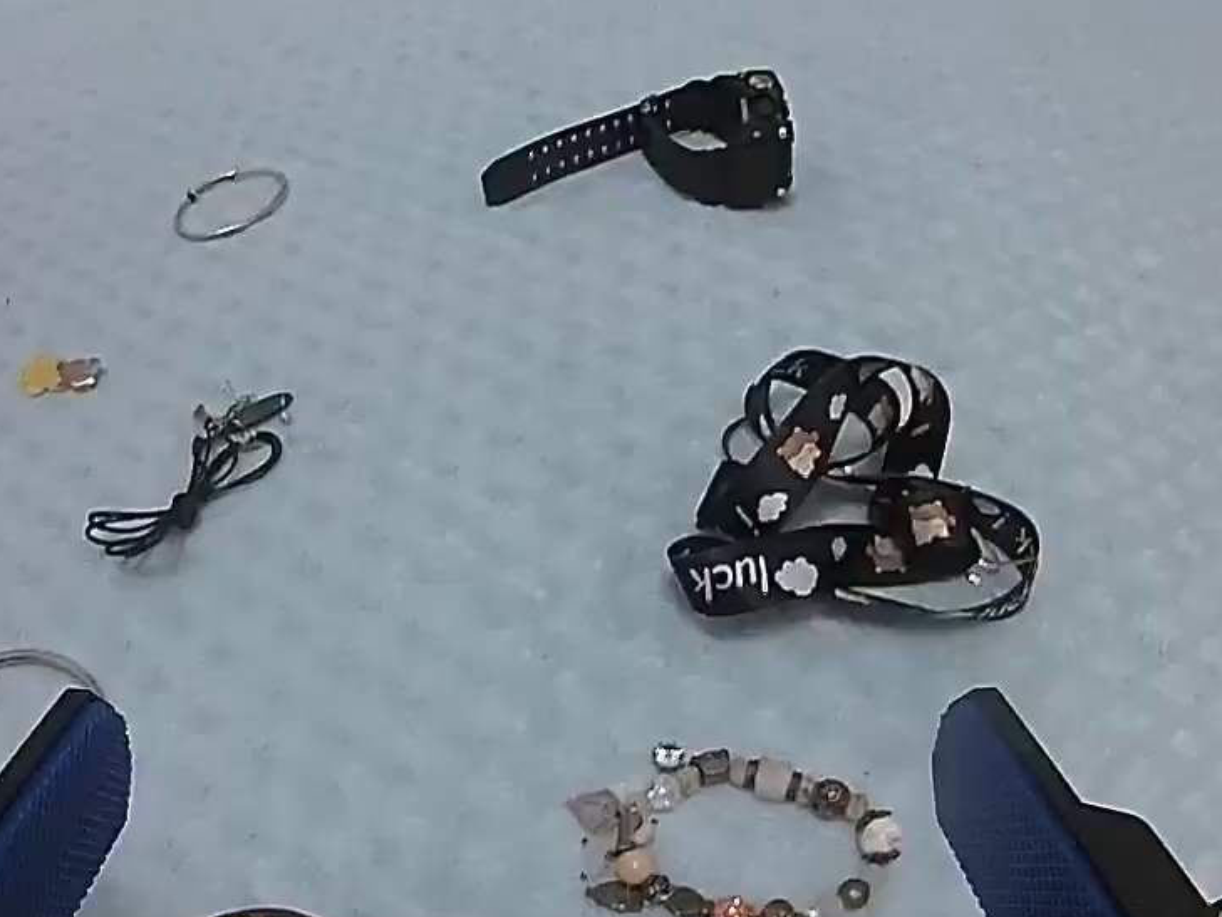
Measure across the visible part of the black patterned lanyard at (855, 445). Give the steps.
Physical size: about 7.4 cm
Edges: (852, 602), (857, 357)
Size in pixels = sqrt((857 - 852)^2 + (602 - 357)^2) = 245 px
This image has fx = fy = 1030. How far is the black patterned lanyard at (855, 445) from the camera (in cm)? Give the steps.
Distance = focal length * physical size / size in pixels = 1030 * 7.4 / 245 = 31.1 cm
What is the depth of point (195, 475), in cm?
33.7
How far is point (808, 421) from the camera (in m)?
0.293
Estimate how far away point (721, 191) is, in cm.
41.1
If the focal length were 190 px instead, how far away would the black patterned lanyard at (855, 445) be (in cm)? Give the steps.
Distance = focal length * physical size / size in pixels = 190 * 7.4 / 245 = 5.7 cm
